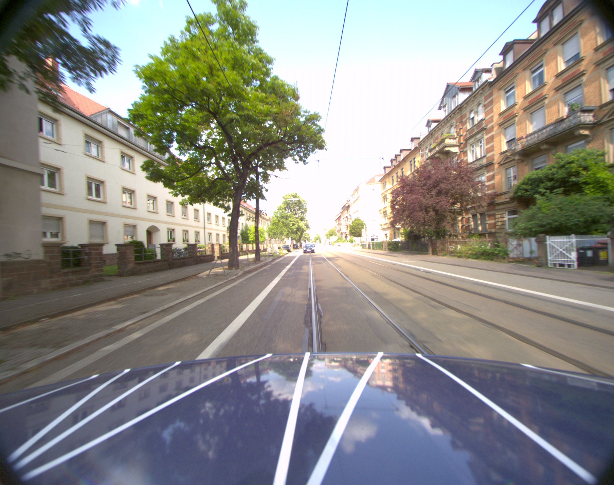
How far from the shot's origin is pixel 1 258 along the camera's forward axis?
6.28m

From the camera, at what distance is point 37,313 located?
5.46 meters

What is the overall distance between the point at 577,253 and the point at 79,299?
64.8 feet

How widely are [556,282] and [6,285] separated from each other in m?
17.5

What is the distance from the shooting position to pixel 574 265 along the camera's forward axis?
29.5 ft

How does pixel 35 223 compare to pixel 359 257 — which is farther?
pixel 359 257

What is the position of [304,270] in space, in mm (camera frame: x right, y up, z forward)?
(-237, -1575, 13443)

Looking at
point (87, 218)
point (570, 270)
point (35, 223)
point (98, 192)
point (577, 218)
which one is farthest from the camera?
point (98, 192)

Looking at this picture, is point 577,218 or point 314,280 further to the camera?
point 577,218

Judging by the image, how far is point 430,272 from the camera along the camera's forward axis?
10593mm

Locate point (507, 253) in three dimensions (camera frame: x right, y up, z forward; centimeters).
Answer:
(1112, -45, 1205)

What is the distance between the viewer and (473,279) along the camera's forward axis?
8.63m

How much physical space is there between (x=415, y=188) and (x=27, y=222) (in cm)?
2276

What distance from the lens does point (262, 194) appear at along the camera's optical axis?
53.1ft

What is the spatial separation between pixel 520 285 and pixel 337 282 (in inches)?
242

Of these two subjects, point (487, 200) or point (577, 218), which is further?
point (487, 200)

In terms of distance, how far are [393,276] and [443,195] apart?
12.5m

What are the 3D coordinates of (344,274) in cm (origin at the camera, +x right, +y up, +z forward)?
(183, -149, 1094)

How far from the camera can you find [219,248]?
21.2 meters

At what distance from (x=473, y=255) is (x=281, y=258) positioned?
1778cm

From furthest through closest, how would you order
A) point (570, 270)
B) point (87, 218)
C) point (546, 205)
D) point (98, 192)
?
point (98, 192) → point (87, 218) → point (546, 205) → point (570, 270)

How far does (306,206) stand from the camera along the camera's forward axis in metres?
56.2

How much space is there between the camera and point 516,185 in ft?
55.6
